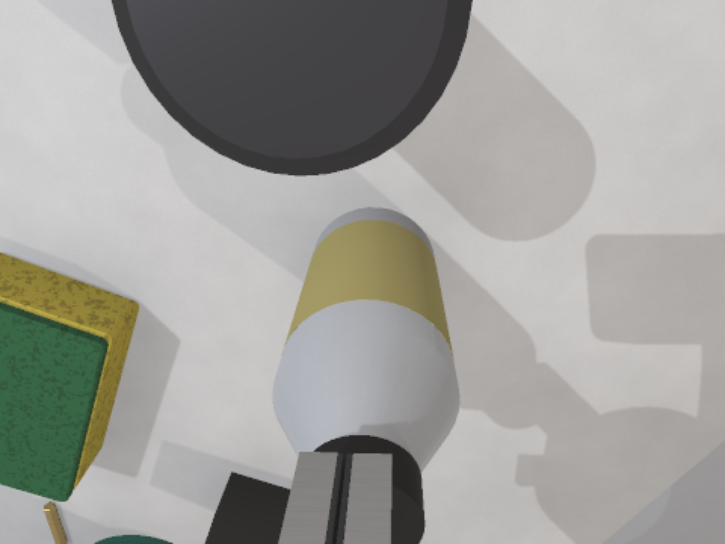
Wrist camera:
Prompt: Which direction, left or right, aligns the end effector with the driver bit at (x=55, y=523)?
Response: Left.

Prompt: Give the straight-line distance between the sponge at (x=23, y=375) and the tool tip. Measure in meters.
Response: 0.187 meters.

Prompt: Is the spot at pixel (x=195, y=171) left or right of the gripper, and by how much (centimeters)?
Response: 7.6 centimeters left.

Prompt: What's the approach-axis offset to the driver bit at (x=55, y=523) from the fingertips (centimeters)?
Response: 13.4 centimeters.

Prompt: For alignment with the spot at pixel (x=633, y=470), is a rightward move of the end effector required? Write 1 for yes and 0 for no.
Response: 1

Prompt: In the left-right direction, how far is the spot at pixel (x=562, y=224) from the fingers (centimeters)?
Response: 8.2 centimeters right.

